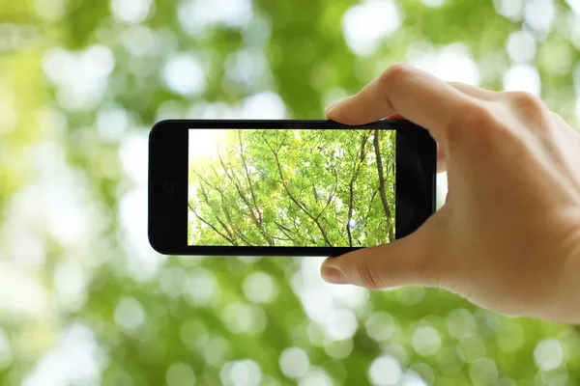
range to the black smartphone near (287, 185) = 337 millimetres
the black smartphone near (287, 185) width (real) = 58 millimetres
